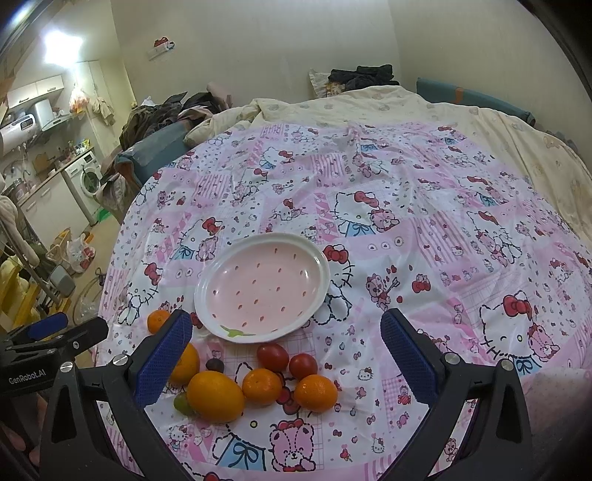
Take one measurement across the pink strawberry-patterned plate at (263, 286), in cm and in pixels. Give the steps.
Actual size ≈ 19.6 cm
Edges: (200, 318), (324, 256)
Size in the image = √((324 − 200)² + (318 − 256)²) = 139 px
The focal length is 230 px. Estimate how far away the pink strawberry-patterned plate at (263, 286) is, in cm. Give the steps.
Distance from the camera = focal length × actual size ÷ size in the image = 230 × 19.6 ÷ 139 = 32.4 cm
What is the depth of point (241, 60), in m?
1.187
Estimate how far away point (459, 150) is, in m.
0.519
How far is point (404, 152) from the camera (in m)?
0.537
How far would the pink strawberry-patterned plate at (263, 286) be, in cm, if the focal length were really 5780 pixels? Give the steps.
Distance from the camera = focal length × actual size ÷ size in the image = 5780 × 19.6 ÷ 139 = 815.0 cm
